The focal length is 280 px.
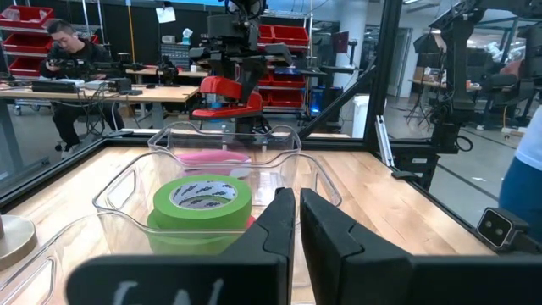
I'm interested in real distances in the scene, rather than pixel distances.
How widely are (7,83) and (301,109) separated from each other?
2917mm

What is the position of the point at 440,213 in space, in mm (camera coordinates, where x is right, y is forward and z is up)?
(298, 483, -104)

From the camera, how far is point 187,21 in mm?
3556

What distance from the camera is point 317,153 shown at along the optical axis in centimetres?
75.5

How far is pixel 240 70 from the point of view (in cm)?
47.3

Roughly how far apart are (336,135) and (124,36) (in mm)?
3643

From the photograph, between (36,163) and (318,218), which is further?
(36,163)

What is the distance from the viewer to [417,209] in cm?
49.3

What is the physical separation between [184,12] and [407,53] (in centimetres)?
315.6

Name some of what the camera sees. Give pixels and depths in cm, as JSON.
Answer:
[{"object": "person", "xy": [63, 51], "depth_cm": 242.7}]

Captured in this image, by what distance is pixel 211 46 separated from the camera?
18.63 inches

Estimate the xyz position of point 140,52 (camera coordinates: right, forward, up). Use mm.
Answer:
(-1746, 3566, 1354)

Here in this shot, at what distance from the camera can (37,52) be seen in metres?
2.949

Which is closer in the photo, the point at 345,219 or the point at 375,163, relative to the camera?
the point at 345,219

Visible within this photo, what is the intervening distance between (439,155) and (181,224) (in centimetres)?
81.2

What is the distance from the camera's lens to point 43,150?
9.499 feet

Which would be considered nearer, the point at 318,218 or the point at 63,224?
the point at 318,218

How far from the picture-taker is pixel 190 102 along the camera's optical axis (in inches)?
87.76
